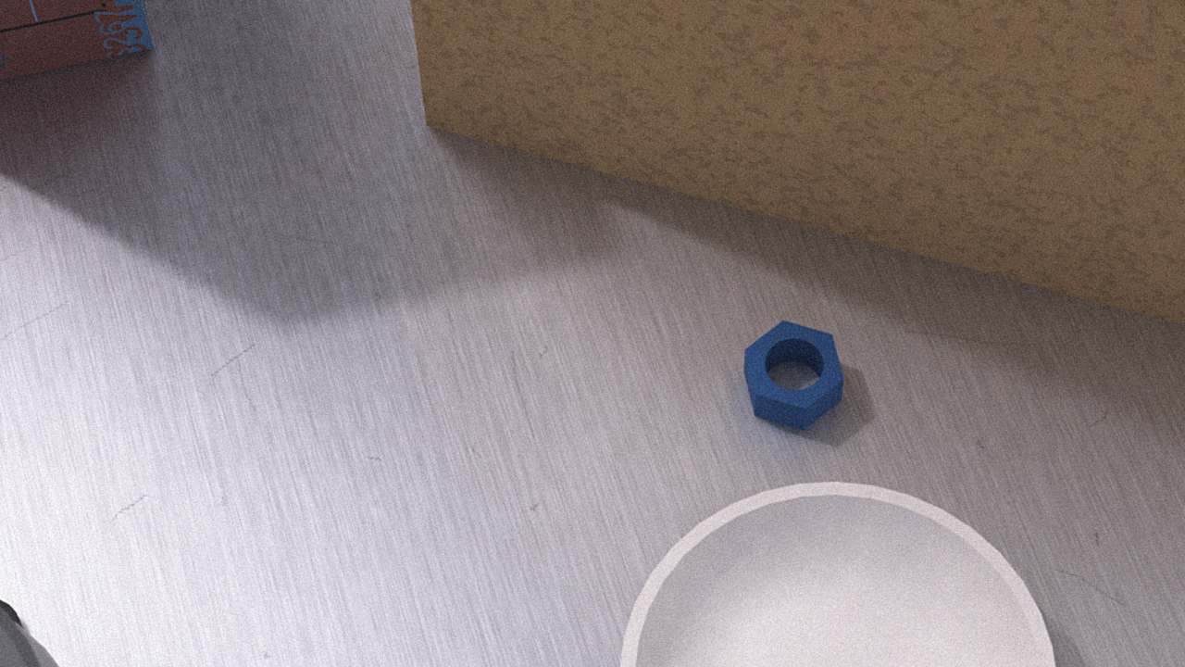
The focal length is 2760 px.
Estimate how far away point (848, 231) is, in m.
0.616
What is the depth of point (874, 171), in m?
0.593
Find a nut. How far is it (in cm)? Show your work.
Location: (800, 350)
Edge pixels: (745, 361), (842, 389)
Size in pixels = sqrt((842 - 745)**2 + (389 - 361)**2) = 101 px
Actual size ~ 2.2 cm
Depth = focal length * actual size / size in pixels = 2760 * 2.2 / 101 = 60.1 cm
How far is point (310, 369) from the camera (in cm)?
60.4
